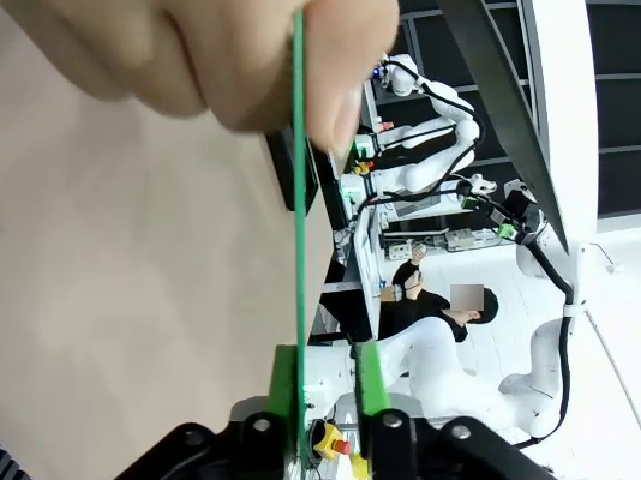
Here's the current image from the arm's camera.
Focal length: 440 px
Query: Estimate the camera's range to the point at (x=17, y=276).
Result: 20.7 cm
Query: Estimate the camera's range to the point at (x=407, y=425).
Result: 10.2 cm
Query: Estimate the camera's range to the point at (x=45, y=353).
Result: 21.7 cm
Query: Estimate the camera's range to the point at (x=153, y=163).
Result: 36.2 cm
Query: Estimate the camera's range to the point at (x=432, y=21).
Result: 391.5 cm
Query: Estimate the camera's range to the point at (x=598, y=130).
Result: 334.1 cm
